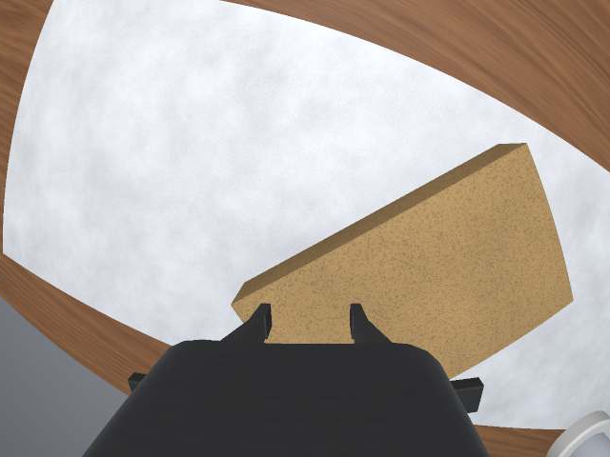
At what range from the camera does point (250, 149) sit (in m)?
0.190

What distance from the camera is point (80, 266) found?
0.705 feet

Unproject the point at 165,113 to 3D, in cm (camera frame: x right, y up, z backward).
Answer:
(-8.8, 7.1, -18.9)

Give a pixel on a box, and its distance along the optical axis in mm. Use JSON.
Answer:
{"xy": [430, 268], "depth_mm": 163}

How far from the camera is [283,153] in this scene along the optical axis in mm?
190

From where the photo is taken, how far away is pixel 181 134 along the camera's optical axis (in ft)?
0.626

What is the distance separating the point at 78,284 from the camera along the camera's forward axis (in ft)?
0.717

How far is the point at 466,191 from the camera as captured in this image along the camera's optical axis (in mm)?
153

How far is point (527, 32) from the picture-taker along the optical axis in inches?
6.34

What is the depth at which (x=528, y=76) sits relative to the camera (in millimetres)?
168

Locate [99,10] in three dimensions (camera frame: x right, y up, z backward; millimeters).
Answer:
(-151, 154, -175)

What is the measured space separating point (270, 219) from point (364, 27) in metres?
0.128

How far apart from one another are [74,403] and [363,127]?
2137 millimetres

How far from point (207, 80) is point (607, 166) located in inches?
11.28

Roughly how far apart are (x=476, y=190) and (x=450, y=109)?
0.058 meters
